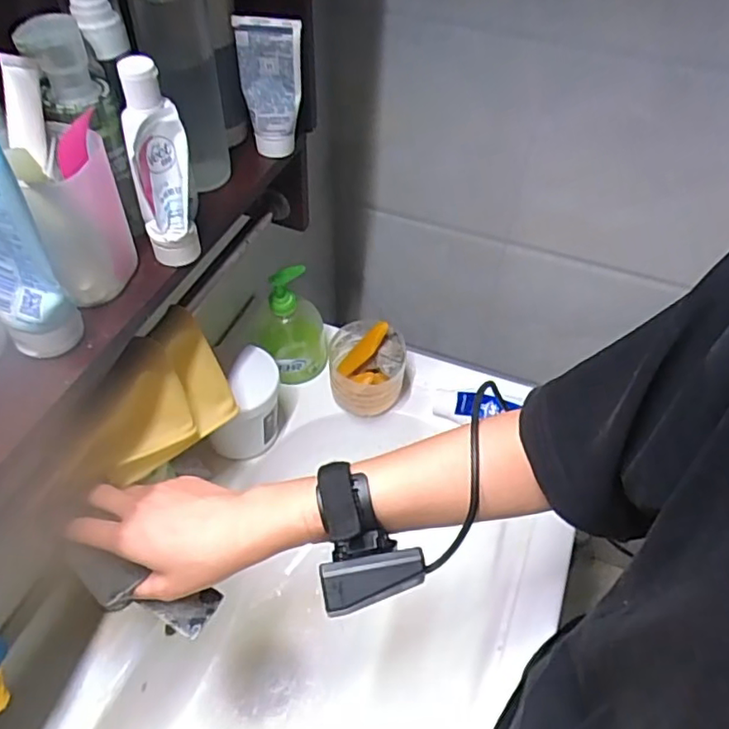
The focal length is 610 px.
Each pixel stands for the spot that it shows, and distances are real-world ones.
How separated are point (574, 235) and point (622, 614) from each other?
0.716 meters

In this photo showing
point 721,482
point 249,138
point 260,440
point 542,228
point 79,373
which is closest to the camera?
point 721,482

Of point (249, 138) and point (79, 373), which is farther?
point (249, 138)

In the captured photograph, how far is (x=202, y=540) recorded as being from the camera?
41.2 cm

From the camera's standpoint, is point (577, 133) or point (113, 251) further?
point (577, 133)

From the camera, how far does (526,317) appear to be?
3.486 ft

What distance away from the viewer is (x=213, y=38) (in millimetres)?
465

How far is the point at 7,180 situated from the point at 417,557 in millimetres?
319

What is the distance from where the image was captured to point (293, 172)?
0.598 m

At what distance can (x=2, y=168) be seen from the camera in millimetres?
293

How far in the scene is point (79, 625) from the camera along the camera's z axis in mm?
575

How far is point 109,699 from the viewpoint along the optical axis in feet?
1.785

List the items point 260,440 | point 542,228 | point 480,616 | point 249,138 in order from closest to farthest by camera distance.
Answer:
point 249,138 → point 480,616 → point 260,440 → point 542,228

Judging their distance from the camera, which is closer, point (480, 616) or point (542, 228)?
point (480, 616)

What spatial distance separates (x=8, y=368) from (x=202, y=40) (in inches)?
10.39

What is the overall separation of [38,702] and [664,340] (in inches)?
22.99

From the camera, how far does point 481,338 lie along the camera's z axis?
111.8cm

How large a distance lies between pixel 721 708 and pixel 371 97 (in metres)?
0.771

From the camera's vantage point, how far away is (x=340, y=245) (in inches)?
41.92

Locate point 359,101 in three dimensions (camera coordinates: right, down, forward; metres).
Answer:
(-0.006, -0.345, 0.800)

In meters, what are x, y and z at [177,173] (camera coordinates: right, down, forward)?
(-0.129, -0.132, 0.422)

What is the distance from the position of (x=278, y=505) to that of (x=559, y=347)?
30.74 inches

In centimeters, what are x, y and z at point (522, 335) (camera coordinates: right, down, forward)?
(28.1, -5.2, 108.6)
